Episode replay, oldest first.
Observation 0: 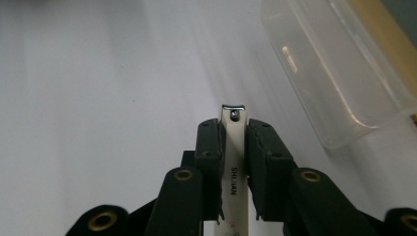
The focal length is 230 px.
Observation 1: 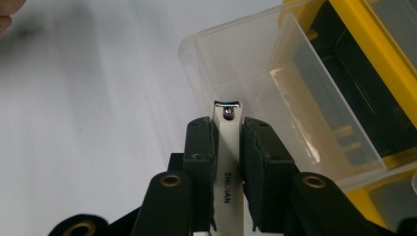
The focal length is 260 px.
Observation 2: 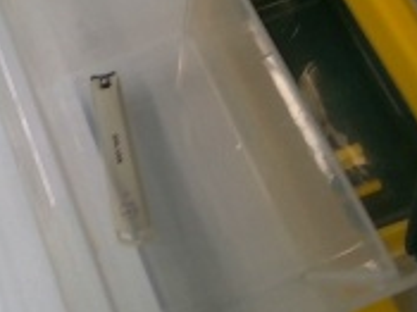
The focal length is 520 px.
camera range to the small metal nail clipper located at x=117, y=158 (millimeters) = 208
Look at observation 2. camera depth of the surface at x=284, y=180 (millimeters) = 237
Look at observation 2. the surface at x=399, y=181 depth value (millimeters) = 237
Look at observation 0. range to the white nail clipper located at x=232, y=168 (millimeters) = 82
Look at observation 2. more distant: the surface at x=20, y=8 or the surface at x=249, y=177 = surface at x=249, y=177
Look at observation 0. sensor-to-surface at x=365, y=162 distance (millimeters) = 166
